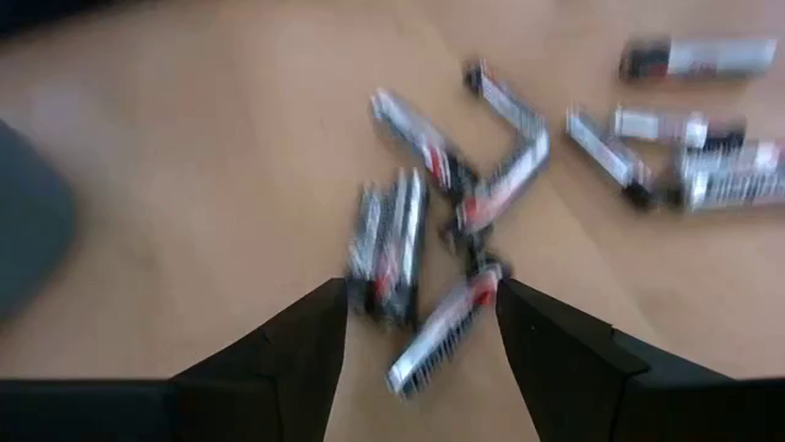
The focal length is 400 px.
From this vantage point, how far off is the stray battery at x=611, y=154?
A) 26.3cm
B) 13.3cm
B
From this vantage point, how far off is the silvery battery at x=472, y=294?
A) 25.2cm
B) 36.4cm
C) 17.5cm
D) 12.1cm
D
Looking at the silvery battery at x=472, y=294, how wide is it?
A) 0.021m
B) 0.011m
B
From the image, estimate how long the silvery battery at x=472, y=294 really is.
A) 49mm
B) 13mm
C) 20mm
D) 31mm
A
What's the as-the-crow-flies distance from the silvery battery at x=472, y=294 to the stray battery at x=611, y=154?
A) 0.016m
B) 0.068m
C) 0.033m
B
